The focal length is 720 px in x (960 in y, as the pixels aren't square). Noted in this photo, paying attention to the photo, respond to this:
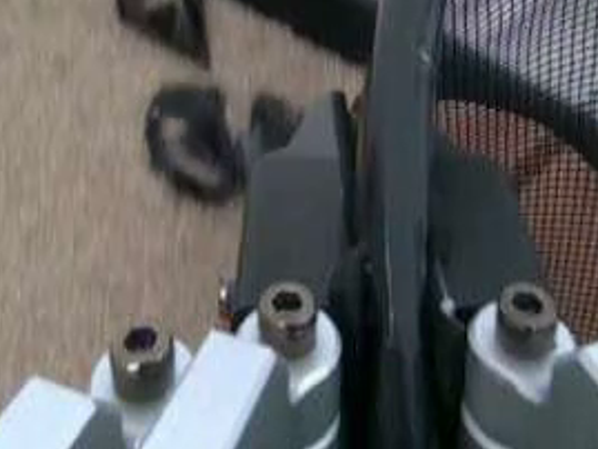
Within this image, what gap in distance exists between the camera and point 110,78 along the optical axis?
428 mm

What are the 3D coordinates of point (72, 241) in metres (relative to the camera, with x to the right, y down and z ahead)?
(-0.120, 0.006, 0.386)

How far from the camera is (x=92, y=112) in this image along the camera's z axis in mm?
417

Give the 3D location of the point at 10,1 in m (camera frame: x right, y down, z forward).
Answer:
(-0.171, -0.099, 0.420)

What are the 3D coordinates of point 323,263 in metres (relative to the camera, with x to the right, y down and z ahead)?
(0.004, 0.004, 0.104)

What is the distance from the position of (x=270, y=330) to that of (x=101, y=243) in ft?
1.037

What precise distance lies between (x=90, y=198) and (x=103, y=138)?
31 millimetres

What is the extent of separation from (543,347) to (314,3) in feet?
1.326

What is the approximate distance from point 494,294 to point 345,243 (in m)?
0.022

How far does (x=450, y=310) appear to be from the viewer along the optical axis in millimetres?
96

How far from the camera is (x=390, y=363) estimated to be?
0.100m

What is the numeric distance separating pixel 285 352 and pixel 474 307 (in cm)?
2.5

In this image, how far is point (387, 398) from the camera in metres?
0.099

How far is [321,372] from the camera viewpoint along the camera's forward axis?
0.297 feet

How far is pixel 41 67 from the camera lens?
0.414m

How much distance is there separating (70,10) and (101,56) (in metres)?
0.030

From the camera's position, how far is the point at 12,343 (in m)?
0.357

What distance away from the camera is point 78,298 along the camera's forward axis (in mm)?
377
